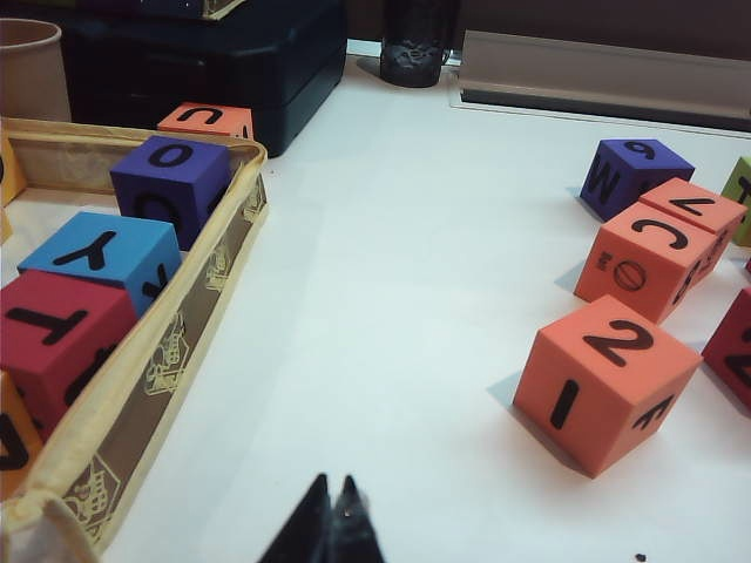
Query: how far forward along the gripper's axis is the fabric tray @ (200, 305) relative to the finger tips
Use millimeters. Digits only.
Result: 165
Query: How far forward, along the gripper's axis, is the orange block @ (604, 381) from the tips of the jaws in millimeters? Digits only.
Result: 104
Query: Does the fabric tray @ (200, 305) lie left or right of the jaws?
Result: left
Query: Relative to my gripper, is the orange block @ (604, 381) on the left or the right?
Result: right
